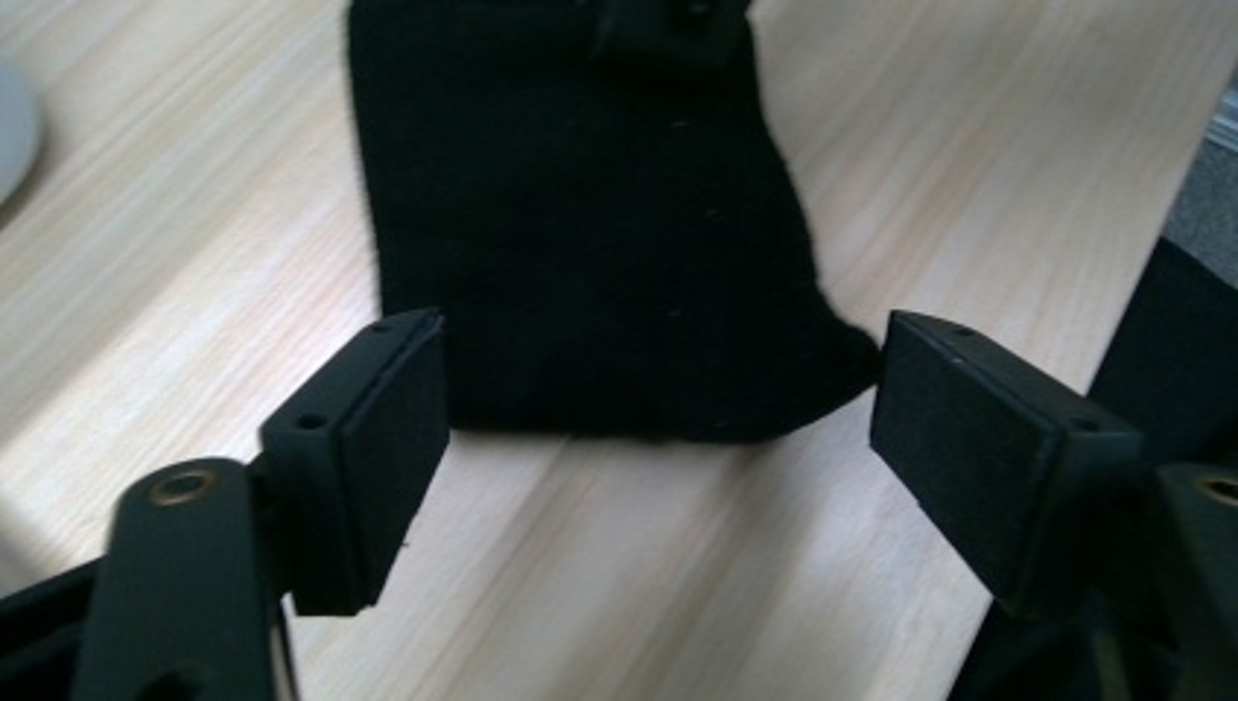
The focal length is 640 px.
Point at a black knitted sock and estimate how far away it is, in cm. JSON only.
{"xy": [585, 208], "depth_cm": 13.1}
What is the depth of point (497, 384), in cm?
12.0
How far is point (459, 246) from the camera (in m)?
0.120
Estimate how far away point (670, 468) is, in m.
0.127
